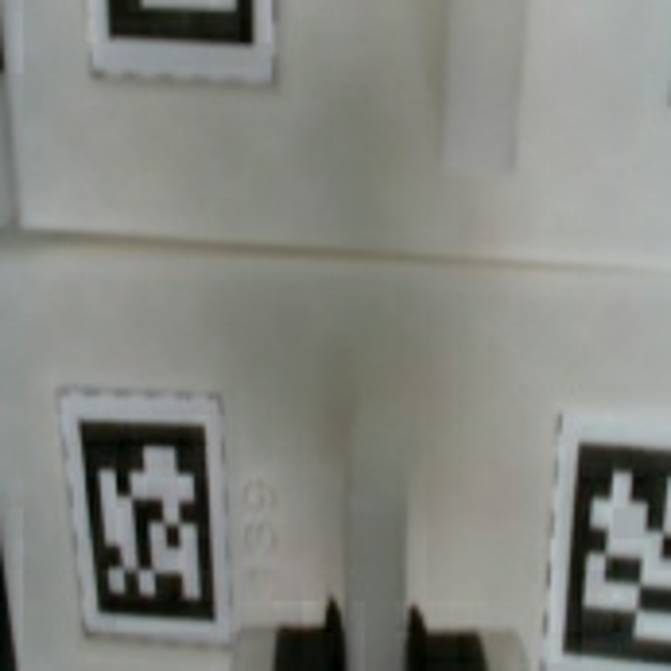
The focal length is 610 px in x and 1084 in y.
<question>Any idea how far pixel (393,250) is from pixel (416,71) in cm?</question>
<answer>1.3 cm</answer>
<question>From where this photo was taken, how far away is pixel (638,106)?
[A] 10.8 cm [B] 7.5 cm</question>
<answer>[B] 7.5 cm</answer>
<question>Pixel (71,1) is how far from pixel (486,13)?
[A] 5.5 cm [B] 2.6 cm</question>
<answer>[A] 5.5 cm</answer>
